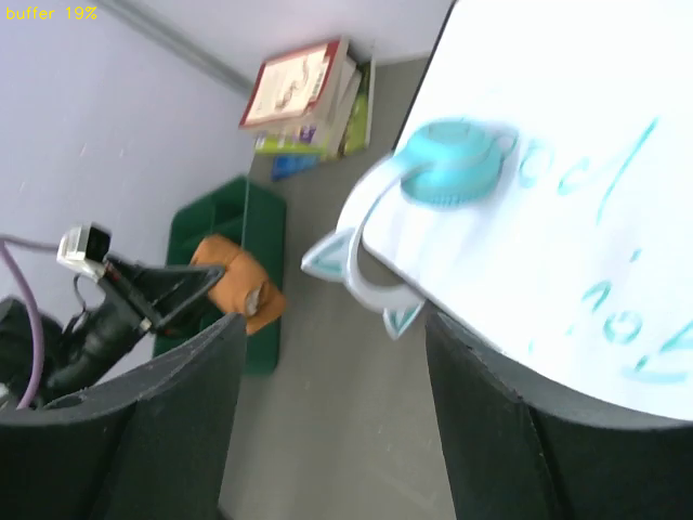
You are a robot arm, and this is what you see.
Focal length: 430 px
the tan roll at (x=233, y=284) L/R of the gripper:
left
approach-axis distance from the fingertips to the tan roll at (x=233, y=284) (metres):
0.19
